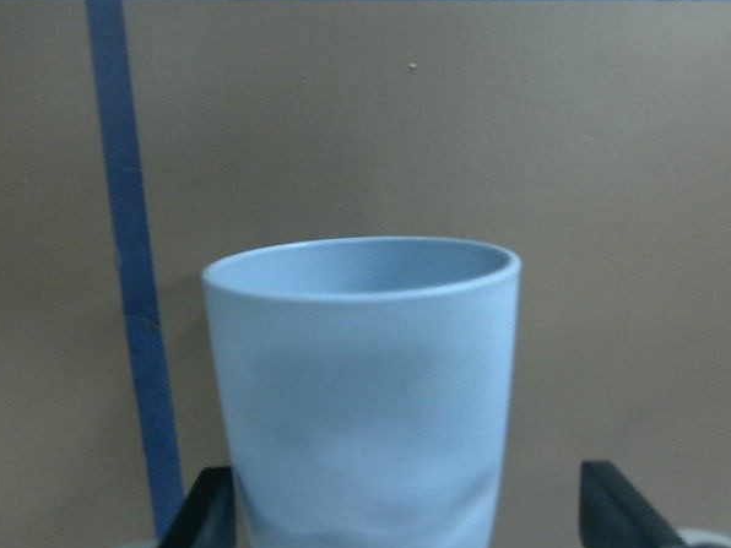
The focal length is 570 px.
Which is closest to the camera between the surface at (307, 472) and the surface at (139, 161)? surface at (307, 472)
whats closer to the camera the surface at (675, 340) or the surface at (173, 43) surface at (173, 43)
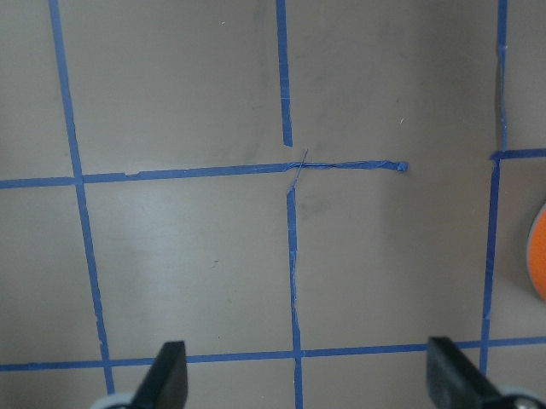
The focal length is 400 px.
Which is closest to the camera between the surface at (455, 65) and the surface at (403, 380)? surface at (455, 65)
